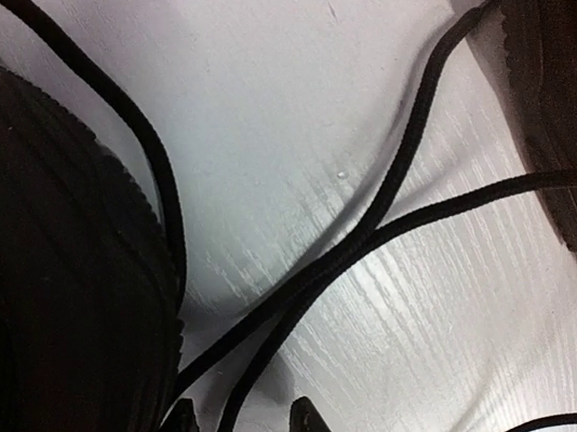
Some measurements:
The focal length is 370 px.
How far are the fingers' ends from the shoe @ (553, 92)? Approximately 116 millimetres.
